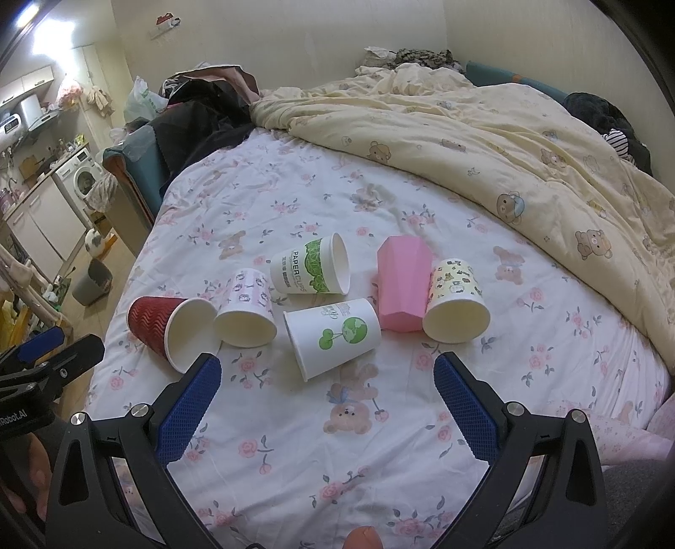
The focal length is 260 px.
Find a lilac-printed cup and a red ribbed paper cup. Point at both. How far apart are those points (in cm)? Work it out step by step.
Lilac-printed cup: pixel (244, 321), depth ≈ 25.7 cm
Red ribbed paper cup: pixel (148, 315), depth ≈ 24.3 cm
Gap in the image plane ≈ 11.8 cm
Depth gap = 25.7 - 24.3 = 1.4 cm
Distance = sqrt(gap in the image plane^2 + depth gap^2) = sqrt(11.8^2 + 1.4^2) = 11.9 cm
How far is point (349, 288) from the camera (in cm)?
32.3
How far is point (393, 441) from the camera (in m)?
0.195
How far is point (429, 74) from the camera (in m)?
0.844
